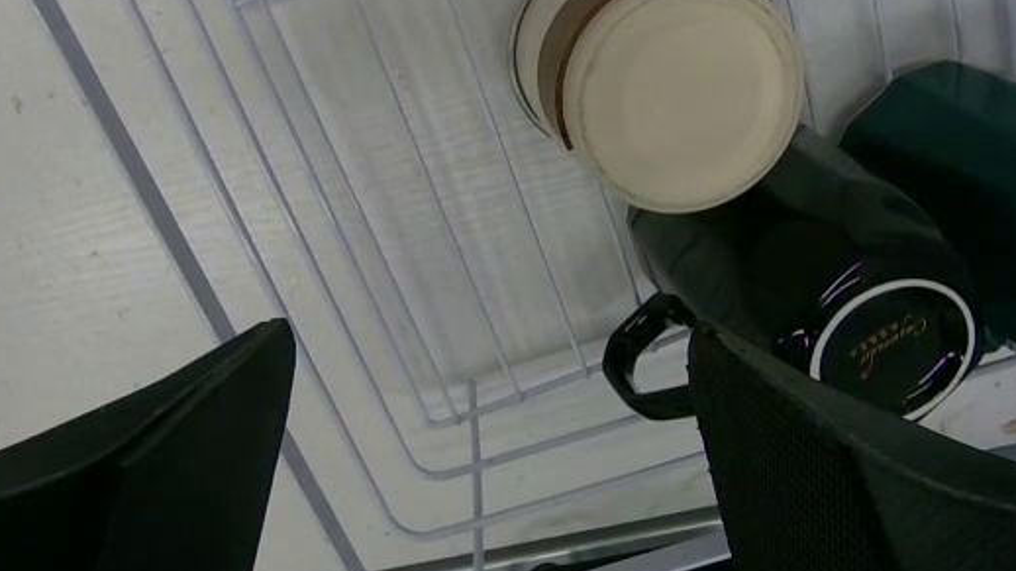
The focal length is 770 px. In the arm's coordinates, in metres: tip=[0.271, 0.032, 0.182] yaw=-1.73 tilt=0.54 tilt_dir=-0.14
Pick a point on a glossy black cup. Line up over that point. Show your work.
Glossy black cup: pixel (822, 265)
Spot straight below the gripper: (493, 121)
Offset right in the image ≈ 0.089 m
Offset up in the image ≈ -0.013 m
Image right, in the arm's axes = (cos(yaw), sin(yaw)) = (cos(-1.73), sin(-1.73)) = (-0.159, -0.987)
Image up, in the arm's axes = (-sin(yaw), cos(yaw)) = (0.987, -0.159)
Move = offset right × image right + offset up × image up = 0.089 × (-0.159, -0.987) + (-0.013) × (0.987, -0.159) = (-0.027, -0.086) m
New position = tip + move = (0.271, 0.032) + (-0.027, -0.086) = (0.244, -0.054) m
Length of the move = √((-0.027)² + (-0.086)²) = 0.090 m
Already lined up (within 0.02 m)? 0.090 ≥ 0.02, so no
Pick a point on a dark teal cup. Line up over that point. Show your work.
Dark teal cup: pixel (1001, 157)
Spot straight below the gripper: (493, 121)
Offset right in the image ≈ 0.157 m
Offset up in the image ≈ 0.007 m (measured parallel to the ground, though from here the point appears below the landing spot)
Image right, in the arm's axes = (cos(yaw), sin(yaw)) = (cos(-1.73), sin(-1.73)) = (-0.159, -0.987)
Image up, in the arm's axes = (-sin(yaw), cos(yaw)) = (0.987, -0.159)
Move = offset right × image right + offset up × image up = 0.157 × (-0.159, -0.987) + 0.007 × (0.987, -0.159) = (-0.018, -0.156) m
New position = tip + move = (0.271, 0.032) + (-0.018, -0.156) = (0.253, -0.124) m
Length of the move = √((-0.018)² + (-0.156)²) = 0.157 m
Already lined up (within 0.02 m)? 0.157 ≥ 0.02, so no
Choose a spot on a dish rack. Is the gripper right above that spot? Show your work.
Dish rack: pixel (452, 271)
Spot straight below the gripper: (493, 121)
Offset right in the image ≈ -0.018 m
Offset up in the image ≈ -0.067 m
Image right, in the arm's axes = (cos(yaw), sin(yaw)) = (cos(-1.73), sin(-1.73)) = (-0.159, -0.987)
Image up, in the arm's axes = (-sin(yaw), cos(yaw)) = (0.987, -0.159)
Move = offset right × image right + offset up × image up = -0.018 × (-0.159, -0.987) + (-0.067) × (0.987, -0.159) = (-0.063, 0.028) m
New position = tip + move = (0.271, 0.032) + (-0.063, 0.028) = (0.208, 0.060) m
Length of the move = √((-0.063)² + 0.028²) = 0.069 m
Lined up (within 0.02 m)? 0.069 ≥ 0.02, so no
